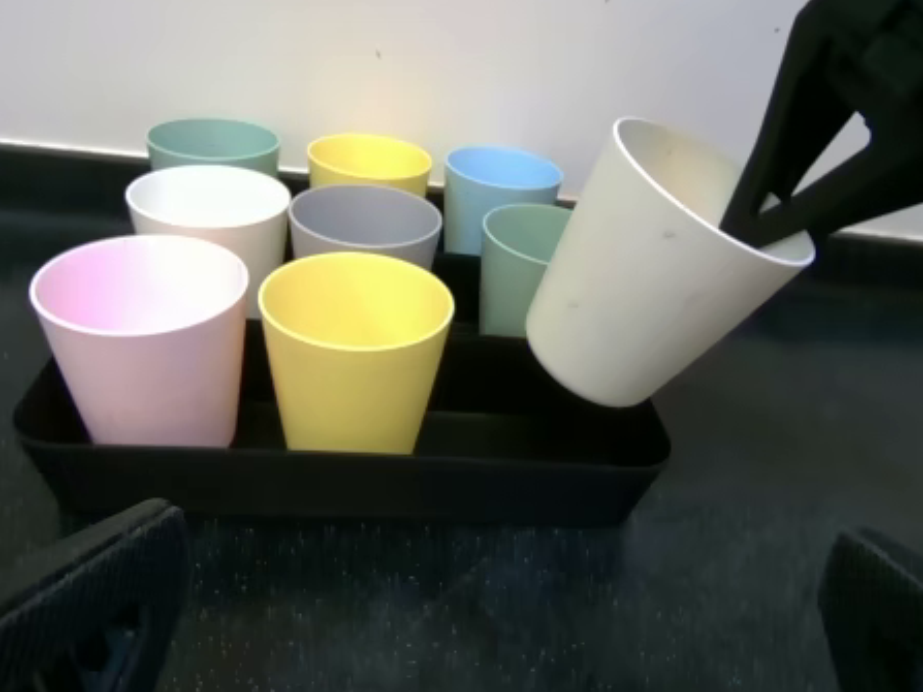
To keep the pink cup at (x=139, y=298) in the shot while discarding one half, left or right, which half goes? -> Right
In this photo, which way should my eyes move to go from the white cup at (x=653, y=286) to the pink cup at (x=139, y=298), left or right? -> Left
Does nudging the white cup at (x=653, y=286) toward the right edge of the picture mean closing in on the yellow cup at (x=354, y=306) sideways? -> No
